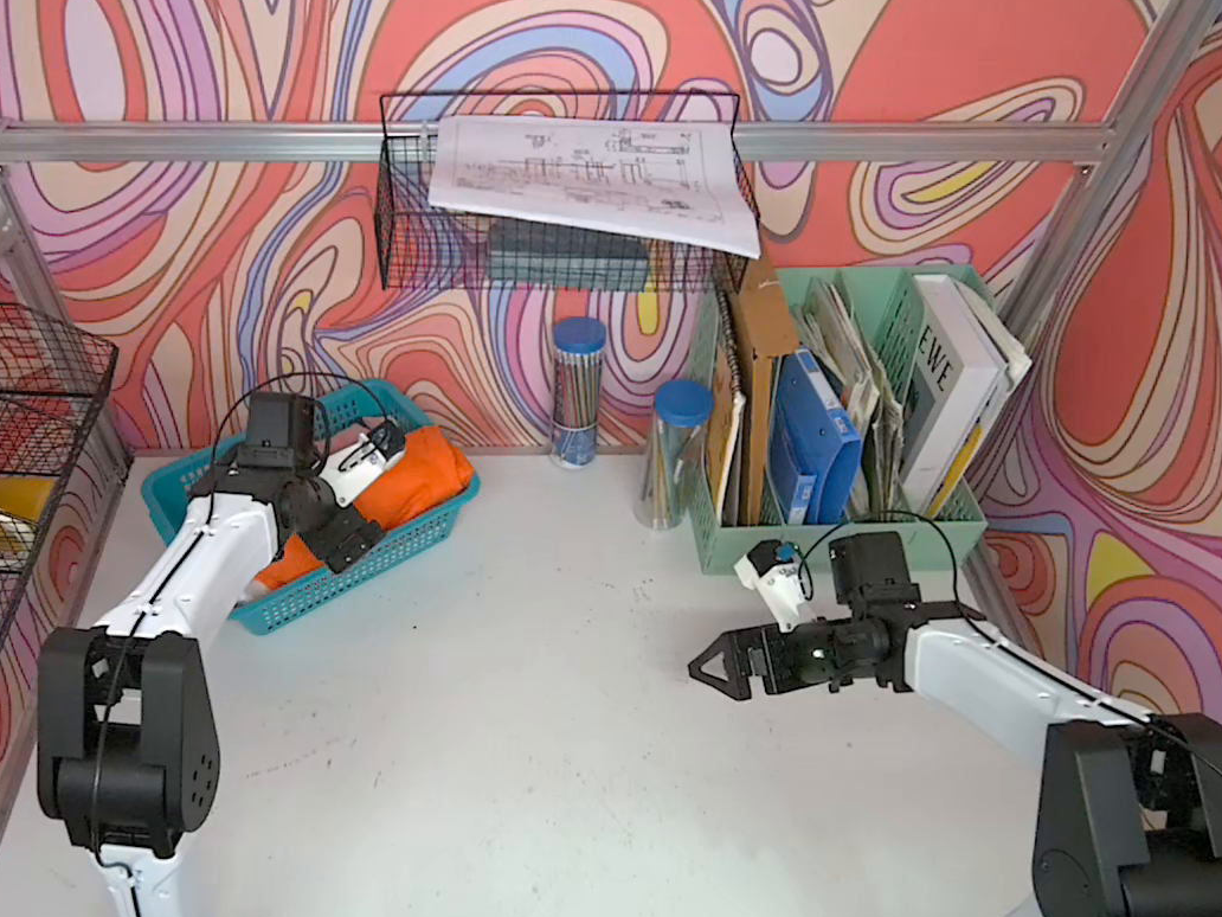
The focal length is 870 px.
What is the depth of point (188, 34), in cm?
85.3
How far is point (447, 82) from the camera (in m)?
0.889
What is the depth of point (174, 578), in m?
0.583
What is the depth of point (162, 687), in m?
0.510
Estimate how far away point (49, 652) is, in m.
0.515
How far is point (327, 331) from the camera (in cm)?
111.2
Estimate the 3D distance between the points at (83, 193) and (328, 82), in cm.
30.8
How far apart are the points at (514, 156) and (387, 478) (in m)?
0.341
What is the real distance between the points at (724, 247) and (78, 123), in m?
0.673
